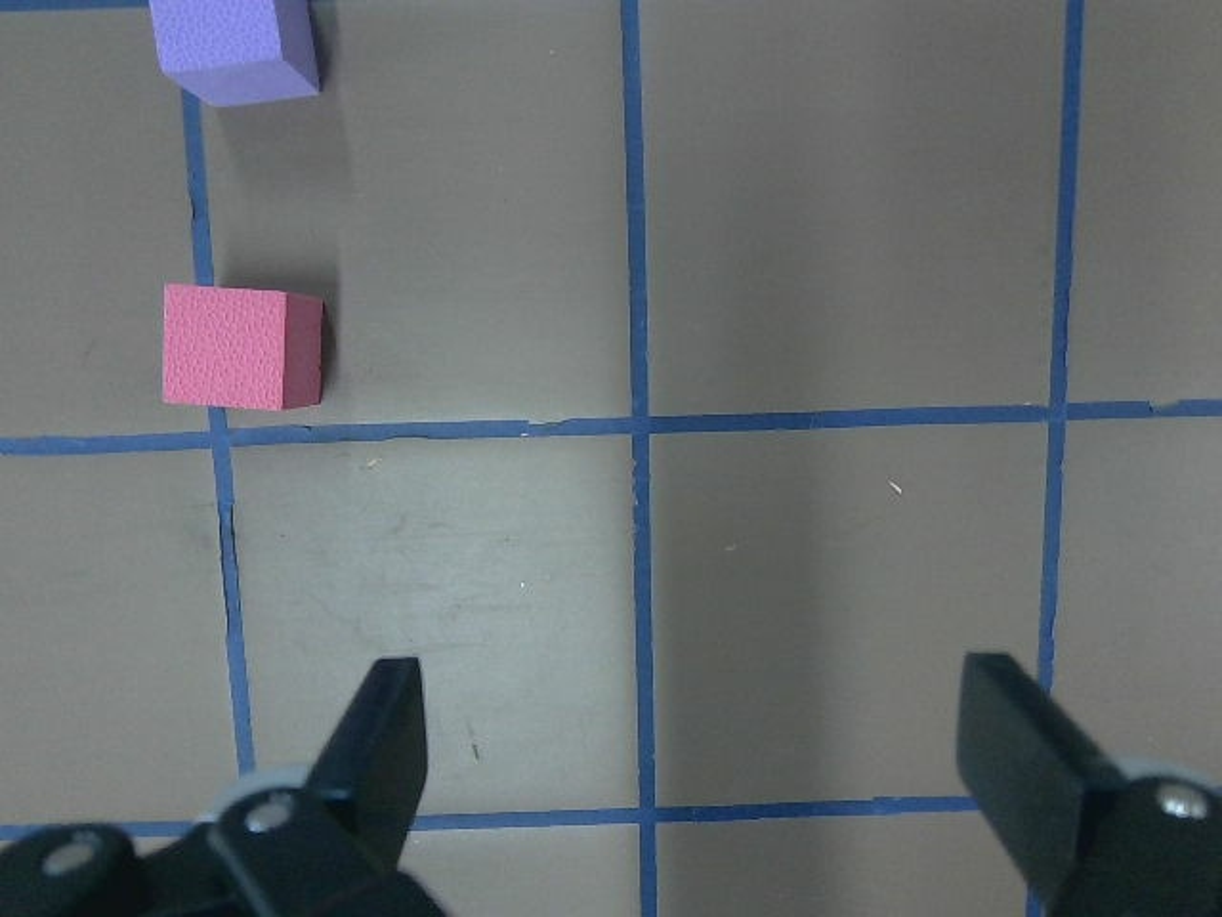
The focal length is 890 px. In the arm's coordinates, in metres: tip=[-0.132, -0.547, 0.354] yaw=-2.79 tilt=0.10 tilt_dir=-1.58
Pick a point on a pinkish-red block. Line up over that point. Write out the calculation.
Pinkish-red block: pixel (243, 348)
Going straight down, the gripper lands at: (639, 453)
Offset right in the picture ≈ -0.197 m
Offset up in the picture ≈ 0.063 m
Picture right, in the arm's axes = (cos(yaw), sin(yaw)) = (cos(-2.79), sin(-2.79)) = (-0.939, -0.344)
Picture up, in the arm's axes = (-sin(yaw), cos(yaw)) = (0.344, -0.939)
Move = offset right × picture right + offset up × picture up = -0.197 × (-0.939, -0.344) + 0.063 × (0.344, -0.939) = (0.207, 0.009) m
Target = tip + move = (-0.132, -0.547) + (0.207, 0.009) = (0.075, -0.538) m
Length of the move = √(0.207² + 0.009²) = 0.207 m
Lined up to begin with (within 0.02 m)? 0.207 ≥ 0.02, so no
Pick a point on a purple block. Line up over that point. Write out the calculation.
Purple block: pixel (235, 52)
Going straight down, the gripper lands at: (639, 453)
Offset right in the picture ≈ -0.190 m
Offset up in the picture ≈ 0.203 m
Picture right, in the arm's axes = (cos(yaw), sin(yaw)) = (cos(-2.79), sin(-2.79)) = (-0.939, -0.344)
Picture up, in the arm's axes = (-sin(yaw), cos(yaw)) = (0.344, -0.939)
Move = offset right × picture right + offset up × picture up = -0.190 × (-0.939, -0.344) + 0.203 × (0.344, -0.939) = (0.248, -0.125) m
Target = tip + move = (-0.132, -0.547) + (0.248, -0.125) = (0.116, -0.672) m
Length of the move = √(0.248² + (-0.125)²) = 0.278 m
Lined up to begin with (within 0.02 m)? 0.278 ≥ 0.02, so no
